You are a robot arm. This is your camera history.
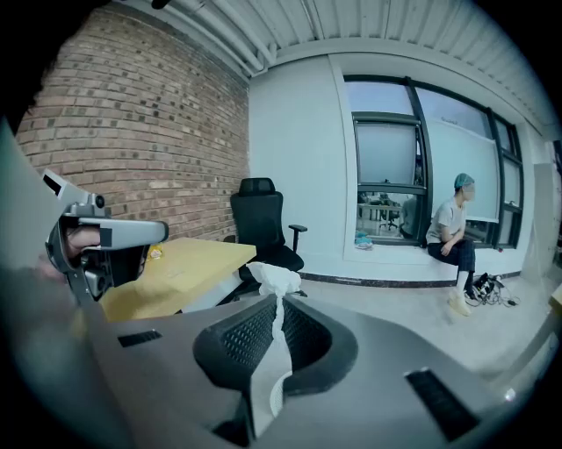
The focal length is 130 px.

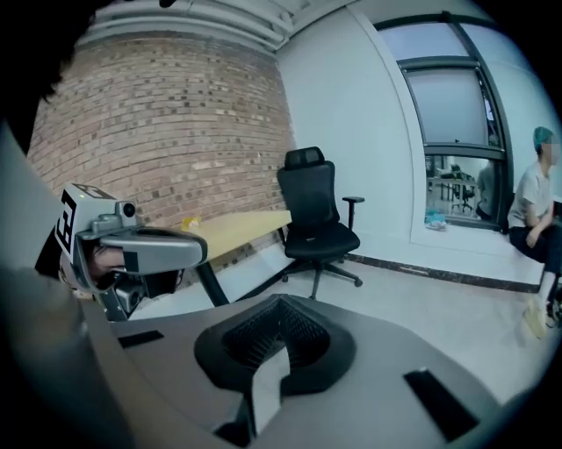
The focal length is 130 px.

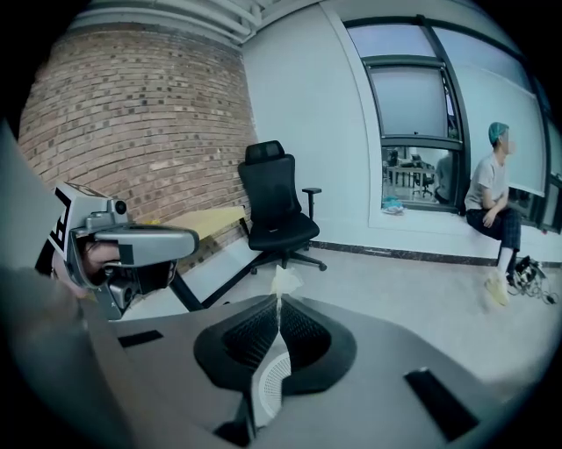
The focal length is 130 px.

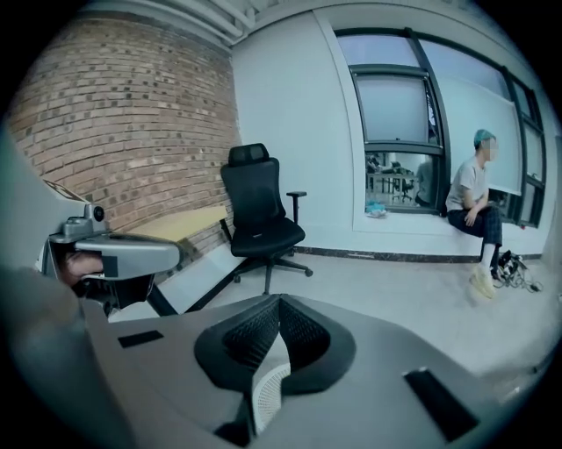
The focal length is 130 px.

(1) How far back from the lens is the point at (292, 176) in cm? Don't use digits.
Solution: one hundred eighteen centimetres
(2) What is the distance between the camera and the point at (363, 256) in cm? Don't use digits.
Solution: one hundred fifteen centimetres
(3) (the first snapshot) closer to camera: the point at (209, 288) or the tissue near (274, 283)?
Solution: the tissue near (274, 283)
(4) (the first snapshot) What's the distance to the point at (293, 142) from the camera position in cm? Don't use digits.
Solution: one hundred twenty-three centimetres
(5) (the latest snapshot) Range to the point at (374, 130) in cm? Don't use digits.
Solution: ninety-eight centimetres
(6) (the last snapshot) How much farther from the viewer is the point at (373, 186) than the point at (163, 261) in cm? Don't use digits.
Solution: one hundred fourteen centimetres
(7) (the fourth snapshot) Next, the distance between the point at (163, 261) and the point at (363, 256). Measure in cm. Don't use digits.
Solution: one hundred forty-one centimetres
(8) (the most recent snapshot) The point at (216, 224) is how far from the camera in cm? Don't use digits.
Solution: one hundred eight centimetres
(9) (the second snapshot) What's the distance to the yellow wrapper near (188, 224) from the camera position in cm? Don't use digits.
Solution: fifty-one centimetres
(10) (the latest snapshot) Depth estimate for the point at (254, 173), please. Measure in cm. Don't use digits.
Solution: one hundred eleven centimetres
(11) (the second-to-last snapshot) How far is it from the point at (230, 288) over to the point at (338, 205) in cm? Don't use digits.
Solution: one hundred twenty-four centimetres
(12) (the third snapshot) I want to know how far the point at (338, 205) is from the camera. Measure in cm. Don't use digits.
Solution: one hundred fifteen centimetres
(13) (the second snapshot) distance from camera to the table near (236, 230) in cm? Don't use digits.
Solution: thirty-three centimetres
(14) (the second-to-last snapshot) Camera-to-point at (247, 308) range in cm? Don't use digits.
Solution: eight centimetres
